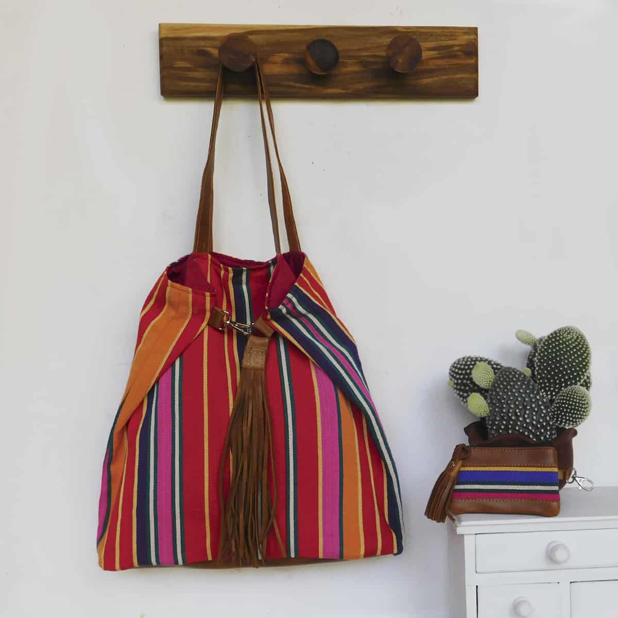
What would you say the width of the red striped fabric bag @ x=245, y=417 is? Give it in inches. about 13.7 in
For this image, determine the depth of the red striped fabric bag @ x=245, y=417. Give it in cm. about 125.0 cm
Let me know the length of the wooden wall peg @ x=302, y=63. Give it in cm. about 45.2 cm
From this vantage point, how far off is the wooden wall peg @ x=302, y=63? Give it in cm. about 134.9 cm
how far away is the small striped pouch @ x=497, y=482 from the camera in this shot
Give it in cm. about 122.6 cm
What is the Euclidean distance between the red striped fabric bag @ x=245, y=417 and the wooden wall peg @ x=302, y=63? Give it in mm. about 509 mm
